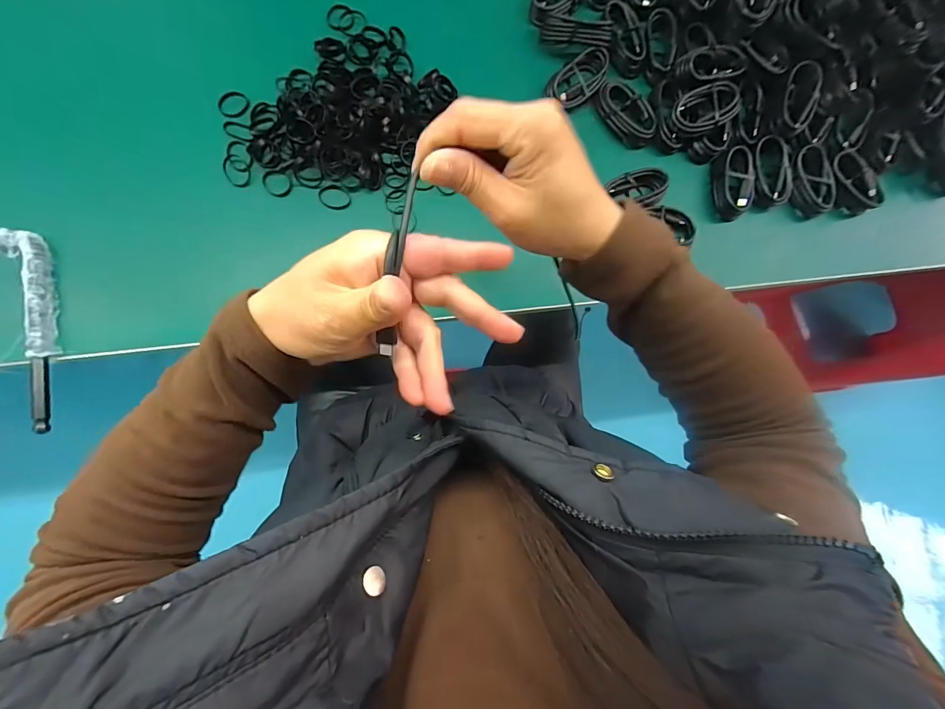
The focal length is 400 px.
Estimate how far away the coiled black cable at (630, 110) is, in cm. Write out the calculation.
Edge pixels: (603, 84), (652, 143)
Physical span ~ 7.9 cm
Span in pixels = sqrt((652 - 603)**2 + (143 - 84)**2) = 77 px
Depth = focal length * physical span / span in pixels = 400 * 7.9 / 77 = 41.0 cm
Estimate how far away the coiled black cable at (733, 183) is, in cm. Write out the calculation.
Edge pixels: (730, 146), (735, 219)
Physical span ~ 7.7 cm
Span in pixels = sqrt((735 - 730)**2 + (219 - 146)**2) = 73 px
Depth = focal length * physical span / span in pixels = 400 * 7.7 / 73 = 42.2 cm
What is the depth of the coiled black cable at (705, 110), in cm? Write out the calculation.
Edge pixels: (672, 124), (740, 90)
Physical span ~ 7.7 cm
Span in pixels = sqrt((740 - 672)**2 + (124 - 90)**2) = 76 px
Depth = focal length * physical span / span in pixels = 400 * 7.7 / 76 = 40.5 cm
